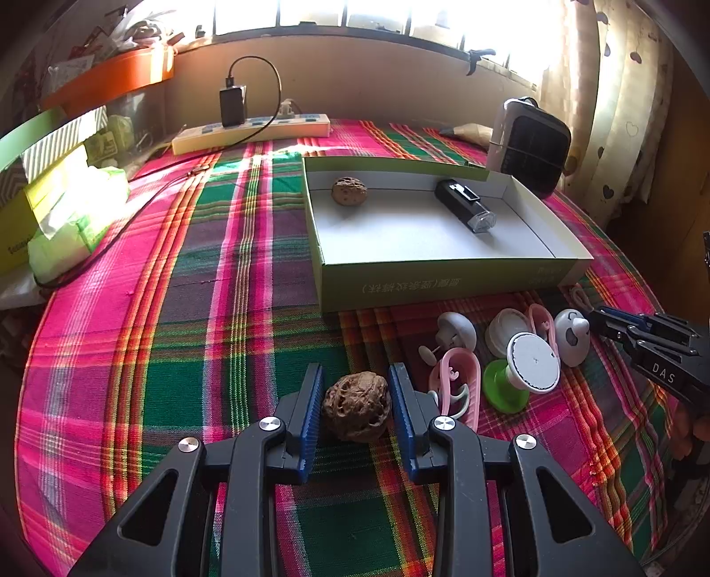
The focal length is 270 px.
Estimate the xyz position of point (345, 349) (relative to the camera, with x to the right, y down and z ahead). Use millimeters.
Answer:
(-5, 24, 141)

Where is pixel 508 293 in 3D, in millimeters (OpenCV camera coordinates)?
(114, -6, 180)

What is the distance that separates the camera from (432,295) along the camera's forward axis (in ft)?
0.528

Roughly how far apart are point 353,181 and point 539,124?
0.887 feet

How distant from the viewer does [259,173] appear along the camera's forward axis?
0.264 m

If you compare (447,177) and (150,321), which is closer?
(150,321)

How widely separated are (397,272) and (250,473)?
0.112 metres

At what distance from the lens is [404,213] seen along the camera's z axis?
0.228m

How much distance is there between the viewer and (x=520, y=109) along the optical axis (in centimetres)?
23.2

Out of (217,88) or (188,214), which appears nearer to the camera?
(188,214)

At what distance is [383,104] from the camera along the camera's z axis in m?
0.494

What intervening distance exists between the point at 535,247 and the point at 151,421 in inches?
13.10

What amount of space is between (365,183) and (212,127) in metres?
0.312

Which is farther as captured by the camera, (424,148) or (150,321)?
(424,148)

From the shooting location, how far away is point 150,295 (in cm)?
14.7

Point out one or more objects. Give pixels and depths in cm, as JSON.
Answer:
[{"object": "brown walnut", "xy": [357, 413], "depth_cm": 9.5}, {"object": "power strip", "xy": [250, 127], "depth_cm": 32.5}, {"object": "green-and-white suction holder", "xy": [530, 362], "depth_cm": 10.8}, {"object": "shallow green-and-white box", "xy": [444, 284], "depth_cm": 15.4}, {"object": "black bike light", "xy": [464, 209], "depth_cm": 22.4}]

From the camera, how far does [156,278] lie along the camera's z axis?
0.516 feet

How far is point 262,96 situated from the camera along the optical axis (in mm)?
434
